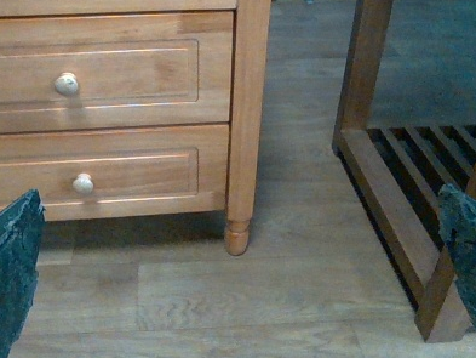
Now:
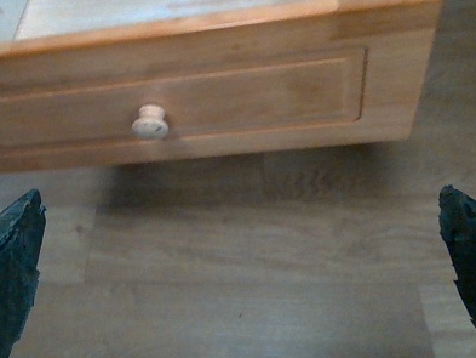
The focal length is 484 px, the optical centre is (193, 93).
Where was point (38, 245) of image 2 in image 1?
on the gripper
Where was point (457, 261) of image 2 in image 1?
on the gripper
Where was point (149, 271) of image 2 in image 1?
out of view
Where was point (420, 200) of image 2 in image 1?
[283, 329]
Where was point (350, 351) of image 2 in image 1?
out of view
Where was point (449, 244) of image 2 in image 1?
on the gripper
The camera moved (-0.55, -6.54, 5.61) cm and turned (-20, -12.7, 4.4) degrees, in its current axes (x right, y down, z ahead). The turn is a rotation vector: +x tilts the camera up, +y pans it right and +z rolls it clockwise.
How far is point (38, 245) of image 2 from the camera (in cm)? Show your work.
Match in image 1: it moves with the camera, so can't triangulate
Depth by eye: about 9.9 cm
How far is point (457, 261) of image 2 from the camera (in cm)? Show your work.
Match in image 1: it moves with the camera, so can't triangulate
Depth by eye: about 9.2 cm
